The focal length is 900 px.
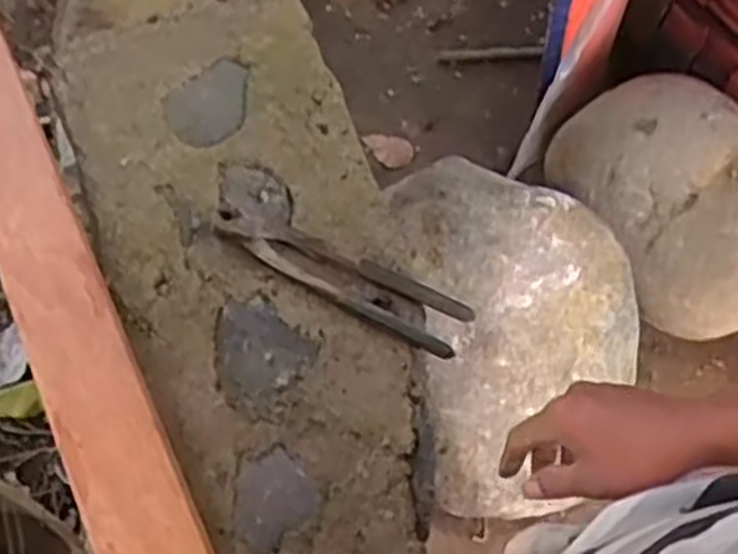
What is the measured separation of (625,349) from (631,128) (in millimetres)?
346

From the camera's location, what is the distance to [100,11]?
1.572 meters

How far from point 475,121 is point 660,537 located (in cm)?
141.0

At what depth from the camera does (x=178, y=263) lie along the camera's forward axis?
72.1cm

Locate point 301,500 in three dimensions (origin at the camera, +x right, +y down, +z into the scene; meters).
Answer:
(-0.049, 0.161, 0.645)

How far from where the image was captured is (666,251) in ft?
4.196

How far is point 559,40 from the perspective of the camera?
1.440m

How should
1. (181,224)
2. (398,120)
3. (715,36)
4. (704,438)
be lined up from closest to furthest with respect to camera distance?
(704,438), (181,224), (715,36), (398,120)

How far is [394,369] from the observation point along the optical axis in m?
0.692

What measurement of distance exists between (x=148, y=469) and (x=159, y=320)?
14.9cm

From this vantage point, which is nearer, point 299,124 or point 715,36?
point 299,124

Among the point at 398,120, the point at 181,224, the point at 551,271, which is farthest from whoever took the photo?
the point at 398,120

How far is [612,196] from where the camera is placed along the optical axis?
1326 millimetres

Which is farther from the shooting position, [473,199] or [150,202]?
[473,199]

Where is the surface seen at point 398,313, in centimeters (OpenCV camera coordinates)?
(2.3, 2.8, 70.2)

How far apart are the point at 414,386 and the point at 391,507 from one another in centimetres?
9.6

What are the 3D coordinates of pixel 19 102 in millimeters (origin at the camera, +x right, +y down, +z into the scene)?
(-283, -142, 720)

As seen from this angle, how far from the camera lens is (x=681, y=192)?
1.297 meters

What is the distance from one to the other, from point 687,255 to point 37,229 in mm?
902

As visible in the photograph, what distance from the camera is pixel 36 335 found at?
24.73 inches

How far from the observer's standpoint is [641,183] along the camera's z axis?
1304mm

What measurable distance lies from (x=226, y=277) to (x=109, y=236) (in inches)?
4.09

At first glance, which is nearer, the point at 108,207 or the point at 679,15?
the point at 108,207
